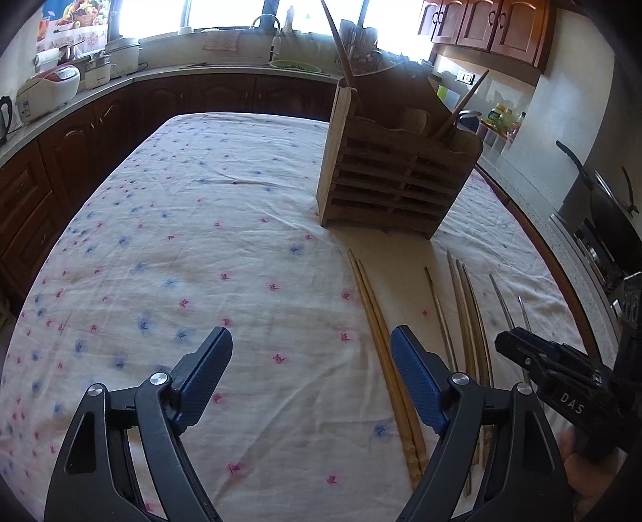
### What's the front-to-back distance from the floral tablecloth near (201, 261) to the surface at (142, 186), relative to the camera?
roughly 5.3cm

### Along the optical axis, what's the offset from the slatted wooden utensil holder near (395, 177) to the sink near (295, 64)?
roughly 90.3cm

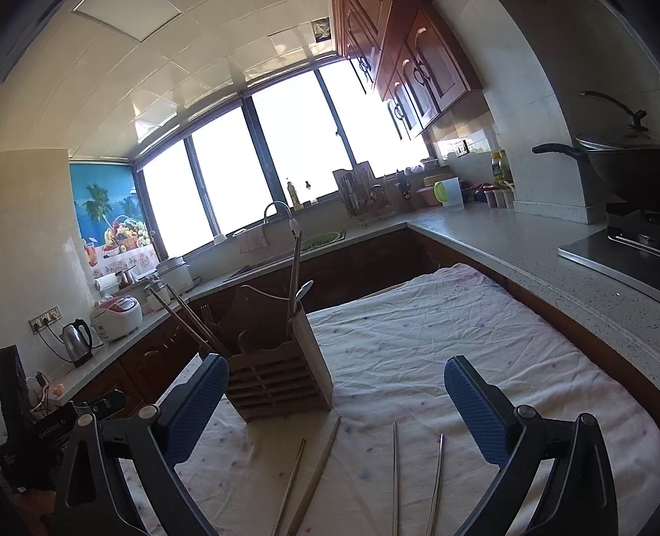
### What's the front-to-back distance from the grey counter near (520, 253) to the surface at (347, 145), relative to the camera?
roughly 151.4cm

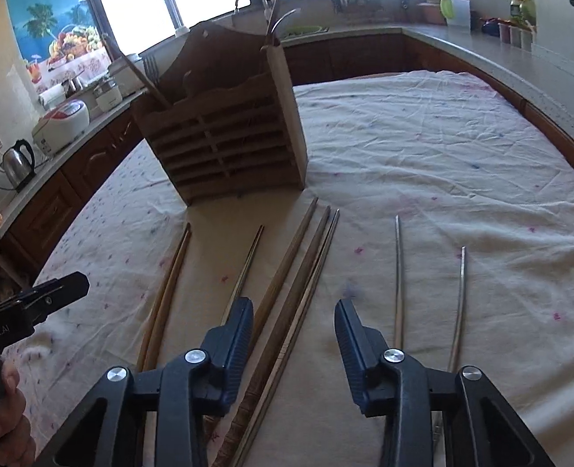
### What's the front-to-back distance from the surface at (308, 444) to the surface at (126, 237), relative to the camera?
roughly 17.8cm

